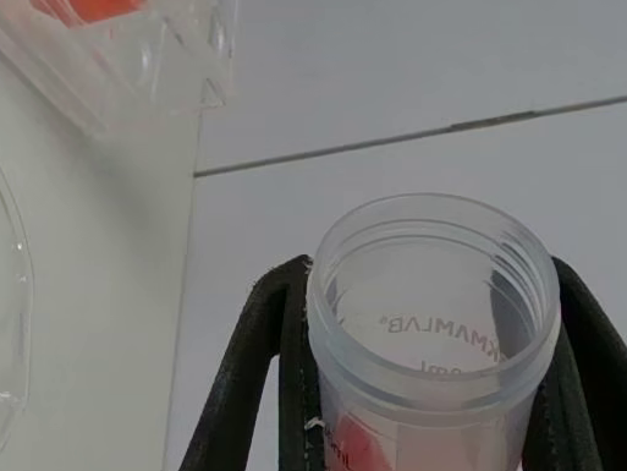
**What is the distance between the point at <444, 455> and the point at <161, 25>, measured point to point (cm)?**
Around 25.7 cm, point to point.

**Report the depth value at the point at <623, 237>. [cm]**
The point at <623, 237> sits about 36.5 cm away.

**Check the photo: how much farther is the point at <231, 301> than the point at <28, 66> (cm)?**
The point at <231, 301> is 9.0 cm farther back.

**Which has the lower depth value, the point at <161, 25> or the point at <444, 455>?**
Should be the point at <444, 455>.

**Judge whether the point at <601, 127> lies more than 20 cm away from the camera.**
Yes.

**Tell me the distance between the camera and the point at <482, 187>. [cm]**
Depth: 40.4 cm.

